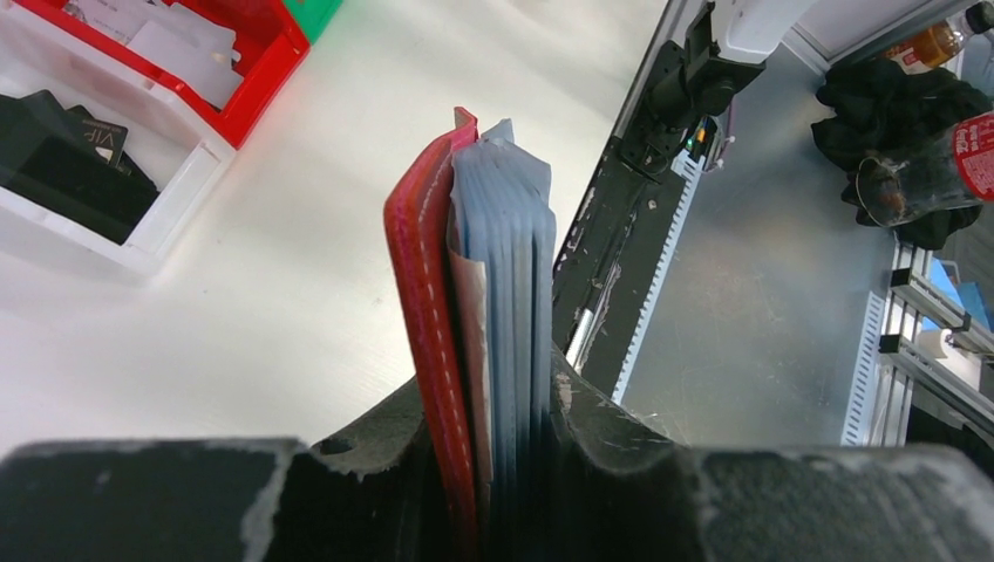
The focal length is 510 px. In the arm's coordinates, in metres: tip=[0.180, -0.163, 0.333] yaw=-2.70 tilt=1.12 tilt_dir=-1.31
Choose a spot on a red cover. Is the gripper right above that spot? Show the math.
Red cover: pixel (415, 213)
Going straight down, the gripper lands at: (371, 374)
Offset right in the image: about -0.041 m (measured in the arm's xy plane; from this camera angle, the point appears right of the landing spot)
Offset up in the image: about 0.009 m
Image right, in the arm's axes = (cos(yaw), sin(yaw)) = (cos(-2.70), sin(-2.70)) = (-0.904, -0.427)
Image up, in the arm's axes = (-sin(yaw), cos(yaw)) = (0.427, -0.904)
Move = offset right * image right + offset up * image up = -0.041 * (-0.904, -0.427) + 0.009 * (0.427, -0.904) = (0.041, 0.009) m
New position = tip + move = (0.180, -0.163) + (0.041, 0.009) = (0.221, -0.154) m
Length of the move = sqrt(0.041^2 + 0.009^2) = 0.042 m
Lined up (within 0.02 m)? 0.042 >= 0.02, so no
